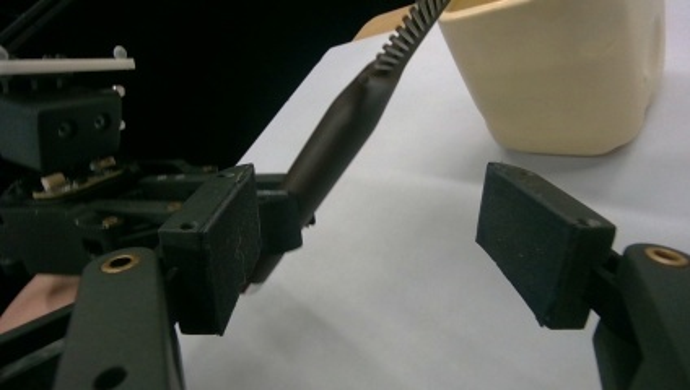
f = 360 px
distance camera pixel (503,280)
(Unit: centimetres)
19.9 centimeters
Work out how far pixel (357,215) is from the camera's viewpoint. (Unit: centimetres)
30.5 centimeters
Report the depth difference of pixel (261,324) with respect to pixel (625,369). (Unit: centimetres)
22.6 centimeters
